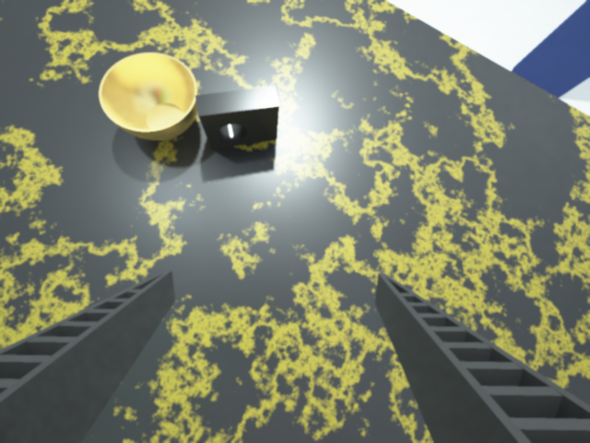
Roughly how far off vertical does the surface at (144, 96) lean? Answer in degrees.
42°
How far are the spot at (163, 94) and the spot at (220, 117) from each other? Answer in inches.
4.8 inches
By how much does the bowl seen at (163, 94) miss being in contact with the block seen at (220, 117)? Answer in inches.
0.2 inches
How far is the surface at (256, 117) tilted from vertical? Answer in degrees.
0°
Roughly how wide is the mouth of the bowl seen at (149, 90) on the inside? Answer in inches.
4.0 inches
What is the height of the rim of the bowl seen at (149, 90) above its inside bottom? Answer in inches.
2.0 inches
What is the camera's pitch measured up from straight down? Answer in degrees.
16°
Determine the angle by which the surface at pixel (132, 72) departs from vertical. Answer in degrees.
14°
